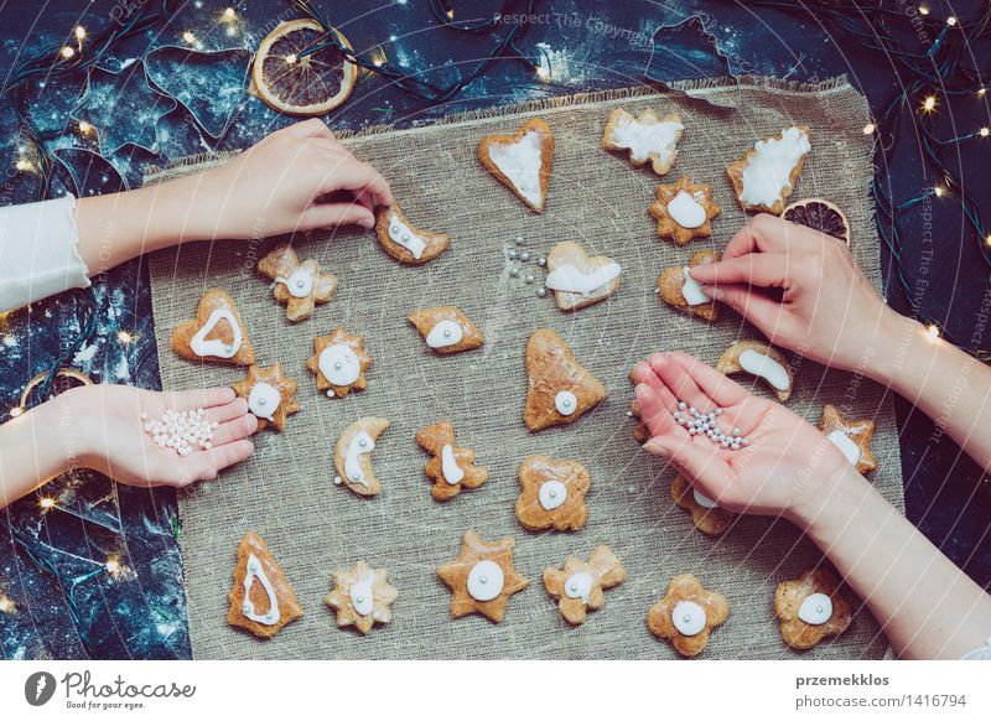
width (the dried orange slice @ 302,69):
78 mm
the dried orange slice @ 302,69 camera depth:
931 mm
